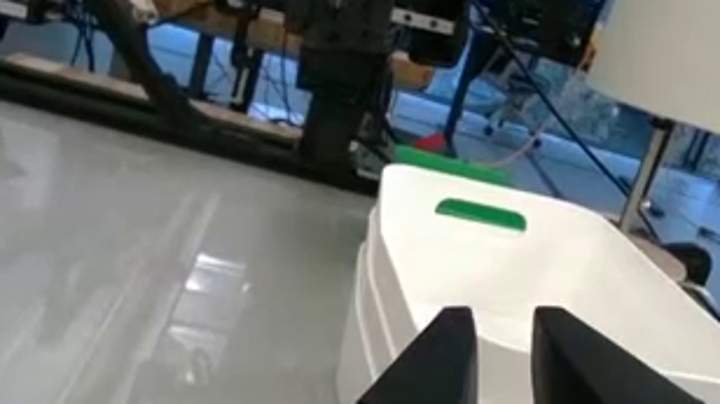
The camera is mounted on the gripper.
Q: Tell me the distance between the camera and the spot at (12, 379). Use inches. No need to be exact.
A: Roughly 15 inches from the viewpoint.
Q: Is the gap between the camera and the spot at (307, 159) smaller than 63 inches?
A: yes
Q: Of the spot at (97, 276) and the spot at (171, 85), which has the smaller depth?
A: The spot at (97, 276) is the nearer one.
